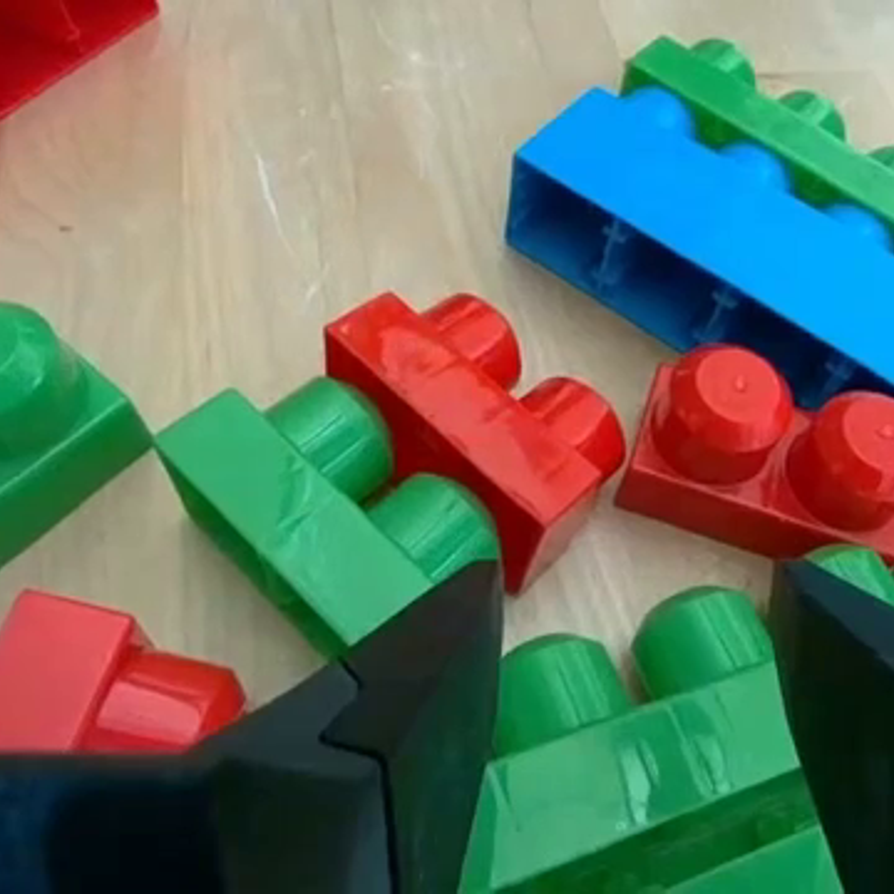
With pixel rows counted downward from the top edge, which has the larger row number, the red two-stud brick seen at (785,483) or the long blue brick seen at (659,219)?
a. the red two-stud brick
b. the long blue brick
a. the red two-stud brick
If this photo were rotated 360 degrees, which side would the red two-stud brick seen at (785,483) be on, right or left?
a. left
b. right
b. right
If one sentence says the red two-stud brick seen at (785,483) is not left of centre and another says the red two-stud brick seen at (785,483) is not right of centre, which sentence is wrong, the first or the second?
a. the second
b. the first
a. the second
